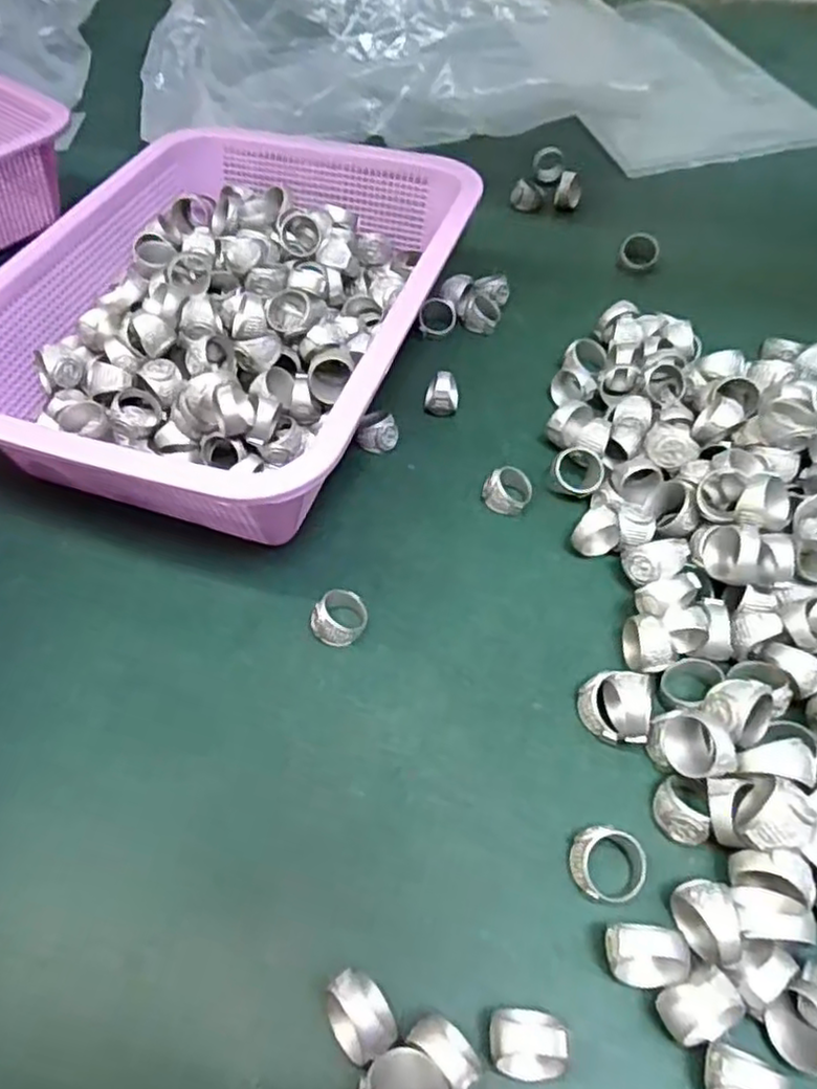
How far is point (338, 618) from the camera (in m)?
0.32
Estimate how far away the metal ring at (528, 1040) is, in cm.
23.0
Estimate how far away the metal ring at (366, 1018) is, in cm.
23.2
